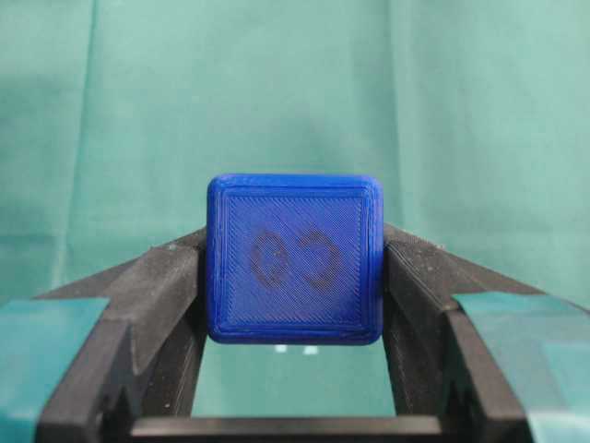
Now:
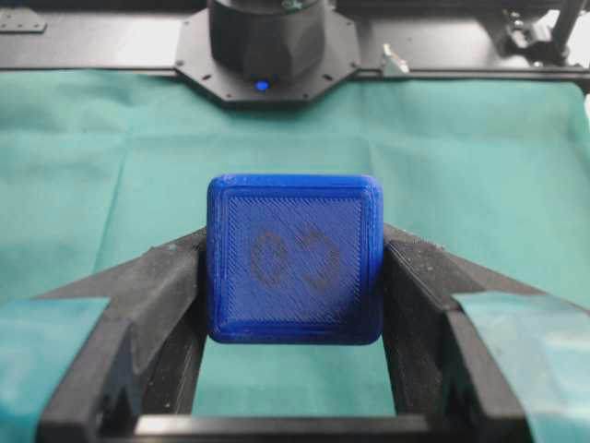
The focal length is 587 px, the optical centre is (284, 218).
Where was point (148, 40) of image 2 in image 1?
out of view
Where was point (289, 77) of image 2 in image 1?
out of view
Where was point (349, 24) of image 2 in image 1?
out of view
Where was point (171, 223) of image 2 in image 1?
[159, 53]
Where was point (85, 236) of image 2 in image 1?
[67, 71]
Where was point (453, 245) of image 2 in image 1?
[467, 75]
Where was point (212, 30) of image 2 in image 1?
out of view
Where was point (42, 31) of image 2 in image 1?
out of view
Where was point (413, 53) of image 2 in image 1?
out of view
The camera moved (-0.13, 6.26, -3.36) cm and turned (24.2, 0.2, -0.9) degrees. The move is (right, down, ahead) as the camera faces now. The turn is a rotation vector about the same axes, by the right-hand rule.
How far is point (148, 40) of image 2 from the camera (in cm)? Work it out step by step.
Same point in image 1: out of view, so can't triangulate
Depth by eye ≈ 66.1 cm
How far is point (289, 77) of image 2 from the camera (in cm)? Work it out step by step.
Same point in image 1: out of view, so can't triangulate
Depth by eye ≈ 58.8 cm
